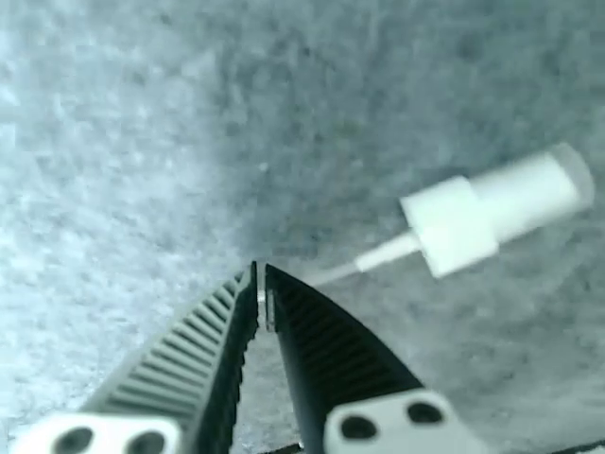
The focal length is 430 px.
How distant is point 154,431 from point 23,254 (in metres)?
0.069

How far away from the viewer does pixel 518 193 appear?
10.8 centimetres

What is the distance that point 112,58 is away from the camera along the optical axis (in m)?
0.081

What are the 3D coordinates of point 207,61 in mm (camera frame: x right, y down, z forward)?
(-18, -33, 84)

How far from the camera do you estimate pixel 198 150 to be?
98mm

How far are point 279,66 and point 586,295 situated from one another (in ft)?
0.487

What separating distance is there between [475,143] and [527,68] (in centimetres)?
2.0

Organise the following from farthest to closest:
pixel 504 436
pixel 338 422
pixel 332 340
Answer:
1. pixel 504 436
2. pixel 332 340
3. pixel 338 422

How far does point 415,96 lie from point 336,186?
2.9 centimetres

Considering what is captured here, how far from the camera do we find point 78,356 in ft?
0.487

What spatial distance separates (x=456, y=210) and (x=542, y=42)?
0.133 ft

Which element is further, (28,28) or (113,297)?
(113,297)

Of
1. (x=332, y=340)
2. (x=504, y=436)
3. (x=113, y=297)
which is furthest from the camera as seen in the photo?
(x=504, y=436)

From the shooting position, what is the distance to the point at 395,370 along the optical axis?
0.291ft

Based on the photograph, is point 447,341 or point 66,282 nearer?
point 66,282

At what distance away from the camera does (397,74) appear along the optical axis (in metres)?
0.091

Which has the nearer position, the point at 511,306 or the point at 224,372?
the point at 224,372

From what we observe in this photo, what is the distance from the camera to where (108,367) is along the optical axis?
15.5 cm

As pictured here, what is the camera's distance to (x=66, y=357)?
14.8cm

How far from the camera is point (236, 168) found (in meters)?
0.102

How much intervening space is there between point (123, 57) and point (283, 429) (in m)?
0.193

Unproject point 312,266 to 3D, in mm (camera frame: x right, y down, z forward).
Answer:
(3, 11, 131)

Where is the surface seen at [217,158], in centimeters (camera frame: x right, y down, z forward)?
(-2.0, -1.7, 10.0)
